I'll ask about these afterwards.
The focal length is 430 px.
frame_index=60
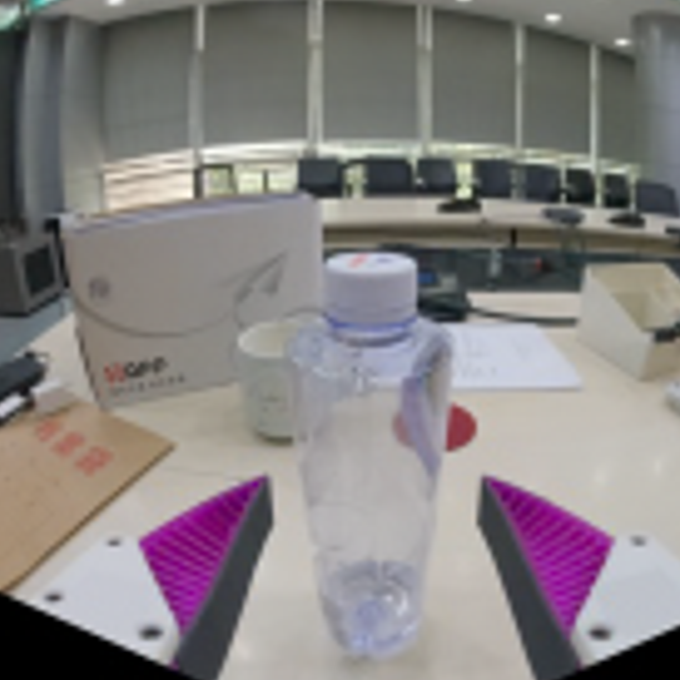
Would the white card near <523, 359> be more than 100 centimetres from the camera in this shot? no
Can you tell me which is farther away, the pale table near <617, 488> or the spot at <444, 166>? the spot at <444, 166>
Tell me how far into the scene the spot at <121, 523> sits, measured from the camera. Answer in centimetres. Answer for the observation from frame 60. 32 centimetres
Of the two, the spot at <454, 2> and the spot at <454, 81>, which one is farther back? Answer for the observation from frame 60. the spot at <454, 81>
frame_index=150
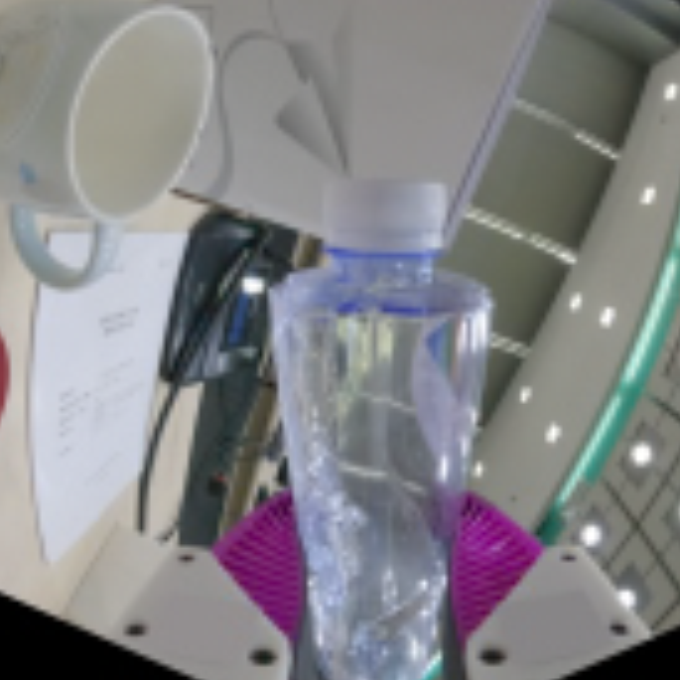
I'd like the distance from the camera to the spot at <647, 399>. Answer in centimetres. 255 centimetres
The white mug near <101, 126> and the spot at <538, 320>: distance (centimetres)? 549 centimetres
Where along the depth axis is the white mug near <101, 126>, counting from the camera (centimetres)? 15 centimetres
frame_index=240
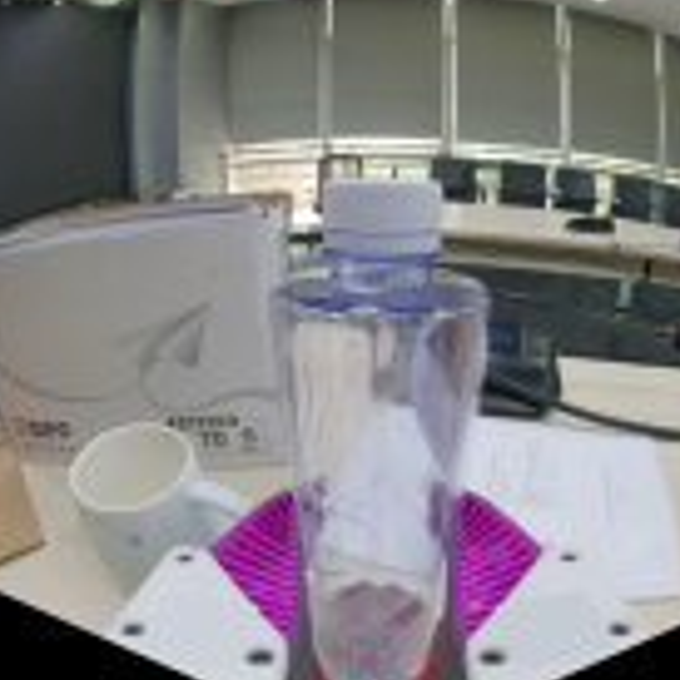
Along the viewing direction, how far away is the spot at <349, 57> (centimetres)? 414 centimetres
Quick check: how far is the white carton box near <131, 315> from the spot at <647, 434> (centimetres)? 49 centimetres
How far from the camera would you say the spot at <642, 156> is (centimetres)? 385 centimetres
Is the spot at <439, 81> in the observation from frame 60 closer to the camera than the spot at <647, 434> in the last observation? no
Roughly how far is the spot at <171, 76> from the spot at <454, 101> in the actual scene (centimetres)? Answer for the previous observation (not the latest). 14 centimetres
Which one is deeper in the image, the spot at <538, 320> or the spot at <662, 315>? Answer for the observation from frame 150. the spot at <538, 320>
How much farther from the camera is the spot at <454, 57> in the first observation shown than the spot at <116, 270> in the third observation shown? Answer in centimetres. 415 centimetres
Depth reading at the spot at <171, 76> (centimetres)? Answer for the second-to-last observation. 15 centimetres
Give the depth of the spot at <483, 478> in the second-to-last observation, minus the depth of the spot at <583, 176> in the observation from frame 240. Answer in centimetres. 120 centimetres
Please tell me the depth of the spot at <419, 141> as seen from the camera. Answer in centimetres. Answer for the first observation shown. 485 centimetres
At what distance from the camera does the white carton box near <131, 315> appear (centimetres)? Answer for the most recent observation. 30 centimetres
